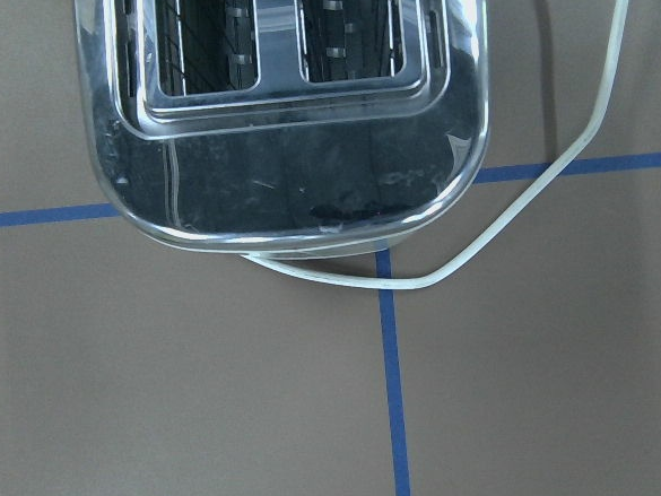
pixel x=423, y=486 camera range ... 0.364 metres
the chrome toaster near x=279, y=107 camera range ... 0.192 metres
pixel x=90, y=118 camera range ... 0.200 metres
